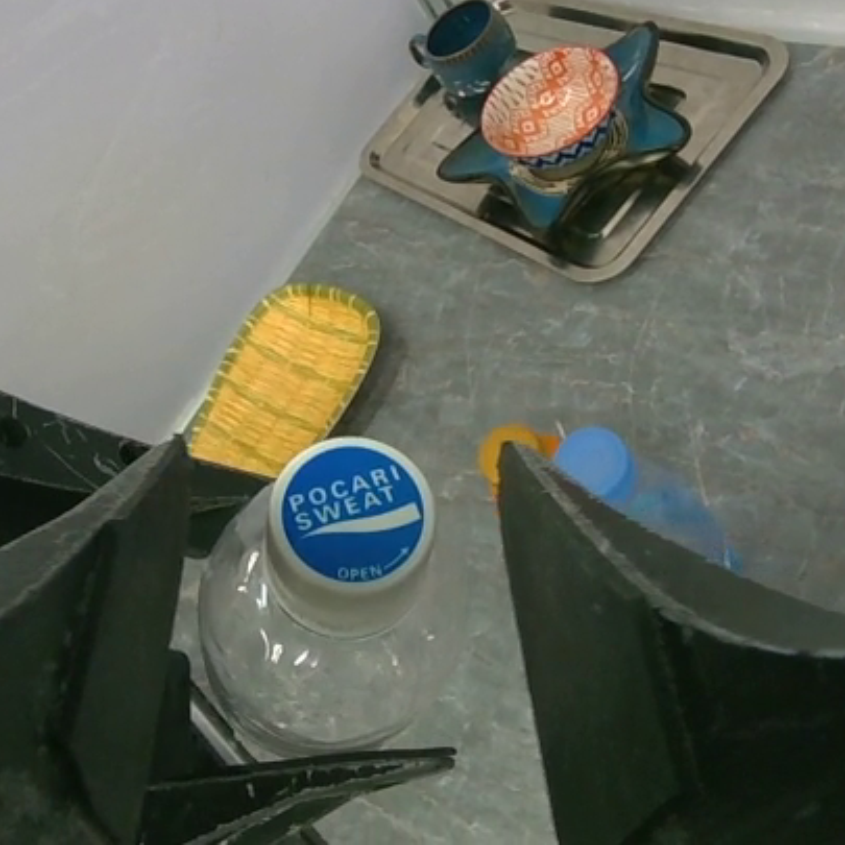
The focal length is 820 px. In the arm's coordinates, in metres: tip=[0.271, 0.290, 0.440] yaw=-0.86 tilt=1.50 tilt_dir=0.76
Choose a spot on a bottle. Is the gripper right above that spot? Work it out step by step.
Bottle: at (332, 585)
Going straight down, the gripper lands at: (344, 459)
Error right in the image ≈ -0.002 m
Error up in the image ≈ -0.024 m
Image right, in the arm's axes = (cos(yaw), sin(yaw)) = (cos(-0.86), sin(-0.86)) = (0.652, -0.758)
Image up, in the arm's axes = (-sin(yaw), cos(yaw)) = (0.758, 0.652)
Move = error right · image right + error up · image up = -0.002 · (0.652, -0.758) + (-0.024) · (0.758, 0.652) = (-0.019, -0.014) m
Target = tip + move = (0.271, 0.290) + (-0.019, -0.014) = (0.252, 0.276) m
Length of the move = √((-0.019)² + (-0.014)²) = 0.024 m
Lined up (within 0.02 m)? 0.024 ≥ 0.02, so no
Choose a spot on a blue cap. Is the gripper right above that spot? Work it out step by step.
Blue cap: at (593, 453)
Going straight down, the gripper lands at: (344, 459)
Error right in the image ≈ -0.001 m
Error up in the image ≈ 0.092 m
Image right, in the arm's axes = (cos(yaw), sin(yaw)) = (cos(-0.86), sin(-0.86)) = (0.652, -0.758)
Image up, in the arm's axes = (-sin(yaw), cos(yaw)) = (0.758, 0.652)
Move = error right · image right + error up · image up = -0.001 · (0.652, -0.758) + 0.092 · (0.758, 0.652) = (0.069, 0.061) m
Target = tip + move = (0.271, 0.290) + (0.069, 0.061) = (0.340, 0.351) m
Length of the move = √(0.069² + 0.061²) = 0.092 m
Lined up (within 0.02 m)? 0.092 ≥ 0.02, so no
